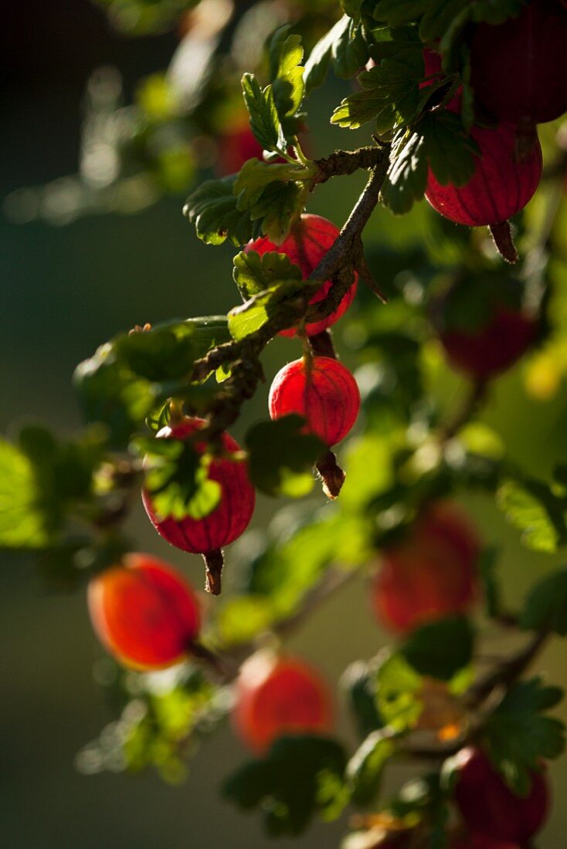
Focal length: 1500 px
What's the minimum gripper opening that fits around the red gooseberry @ (223, 511), in cm? Number only. 1.8
How long is it, the red gooseberry @ (223, 511), in cm? Number only. 2.8
What length does the green leaf @ (146, 373) have, in cm? Number only. 2.8
Say the depth of the green leaf @ (146, 373). I need it in cm. Number only. 24.4
